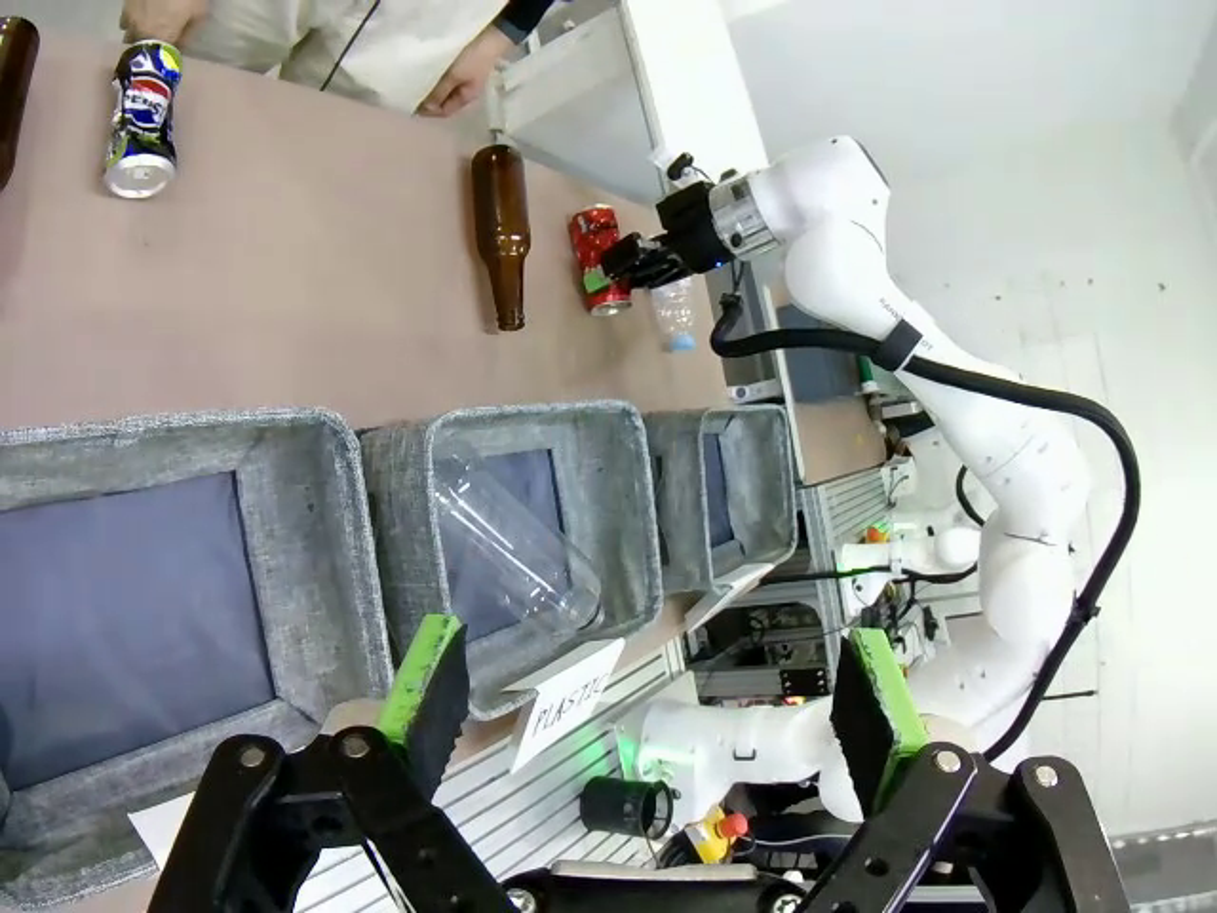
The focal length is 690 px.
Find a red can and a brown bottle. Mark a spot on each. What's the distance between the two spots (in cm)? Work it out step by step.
Red can: pixel (594, 227), depth ≈ 79.1 cm
Brown bottle: pixel (501, 194), depth ≈ 64.1 cm
Gap in the image plane ≈ 9.1 cm
Depth gap = 79.1 − 64.1 = 15.0 cm
Straight-line distance = √(gap in the image plane² + depth gap²) = √(9.1² + 15.0²) = 17.5 cm
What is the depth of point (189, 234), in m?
0.414
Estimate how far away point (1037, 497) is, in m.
0.551
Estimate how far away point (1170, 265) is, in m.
2.228
